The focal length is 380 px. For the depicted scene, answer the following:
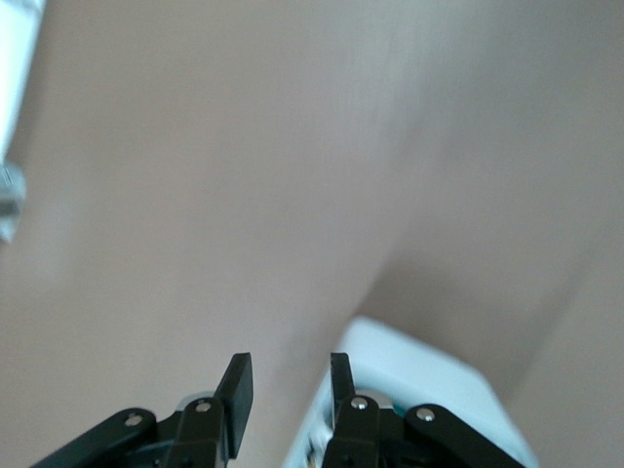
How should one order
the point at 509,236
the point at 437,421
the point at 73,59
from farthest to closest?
the point at 73,59 > the point at 509,236 > the point at 437,421

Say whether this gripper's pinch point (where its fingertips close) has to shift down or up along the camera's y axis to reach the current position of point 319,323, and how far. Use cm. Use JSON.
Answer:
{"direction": "down", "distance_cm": 2.8}

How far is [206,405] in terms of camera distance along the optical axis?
0.116 meters

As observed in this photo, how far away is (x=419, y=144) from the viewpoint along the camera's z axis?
34.1 cm

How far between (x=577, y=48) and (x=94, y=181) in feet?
1.533

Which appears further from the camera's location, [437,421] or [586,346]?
[586,346]

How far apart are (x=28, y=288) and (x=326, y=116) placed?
14.98 inches

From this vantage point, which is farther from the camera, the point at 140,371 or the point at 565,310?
the point at 140,371

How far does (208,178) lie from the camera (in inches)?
14.73

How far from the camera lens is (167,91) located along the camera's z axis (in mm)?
367

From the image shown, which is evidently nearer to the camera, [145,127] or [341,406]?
[341,406]

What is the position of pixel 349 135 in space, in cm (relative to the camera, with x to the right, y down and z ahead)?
(3.2, -9.3, 34.9)

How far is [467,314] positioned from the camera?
1.162ft

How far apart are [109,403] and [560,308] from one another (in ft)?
1.589

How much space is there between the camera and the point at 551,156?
1.068 feet

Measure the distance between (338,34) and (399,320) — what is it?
0.891 feet

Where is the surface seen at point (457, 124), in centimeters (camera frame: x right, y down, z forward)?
(12.7, -9.9, 33.4)

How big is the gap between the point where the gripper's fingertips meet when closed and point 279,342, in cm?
23.1

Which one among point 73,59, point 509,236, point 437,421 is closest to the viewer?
point 437,421

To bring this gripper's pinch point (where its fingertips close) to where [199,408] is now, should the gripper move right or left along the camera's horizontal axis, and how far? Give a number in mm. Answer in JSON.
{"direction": "left", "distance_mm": 24}

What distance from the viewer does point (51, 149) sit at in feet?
1.283

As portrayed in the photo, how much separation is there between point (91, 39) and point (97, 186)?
0.474 ft

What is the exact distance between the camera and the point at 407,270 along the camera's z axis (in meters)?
0.358

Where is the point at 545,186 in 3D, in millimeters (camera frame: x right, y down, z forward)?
(203, -43, 329)

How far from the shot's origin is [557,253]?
335 mm

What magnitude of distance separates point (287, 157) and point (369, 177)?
0.080 meters

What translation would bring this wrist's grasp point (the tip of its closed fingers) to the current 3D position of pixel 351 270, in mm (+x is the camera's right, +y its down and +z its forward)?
(47, -26, 202)
